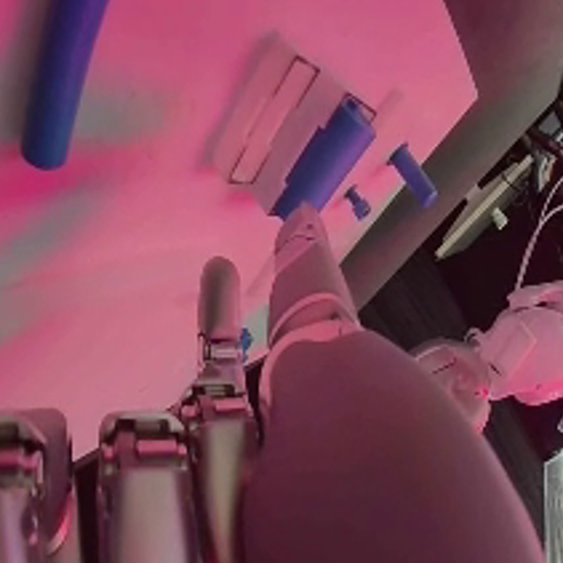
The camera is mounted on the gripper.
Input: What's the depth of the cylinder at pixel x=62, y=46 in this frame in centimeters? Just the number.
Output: 7.2
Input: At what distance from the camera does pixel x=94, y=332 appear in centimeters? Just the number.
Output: 18.5
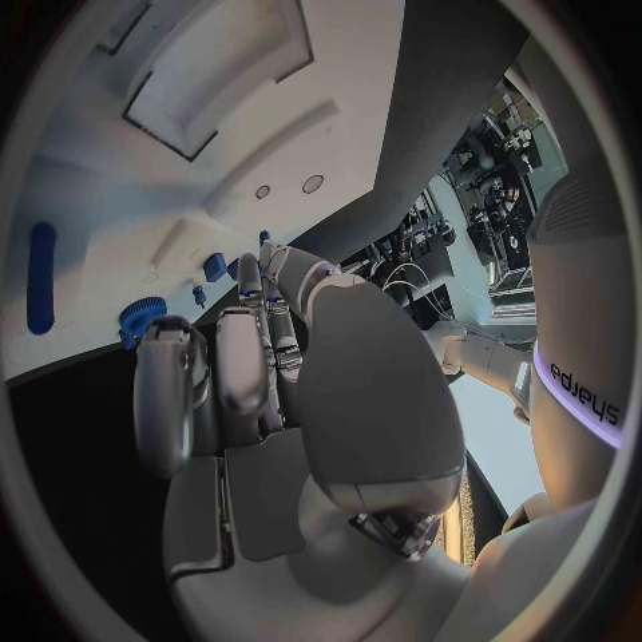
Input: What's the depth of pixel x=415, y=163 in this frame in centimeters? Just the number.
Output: 21.1
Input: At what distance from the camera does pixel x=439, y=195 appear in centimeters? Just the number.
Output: 232.3
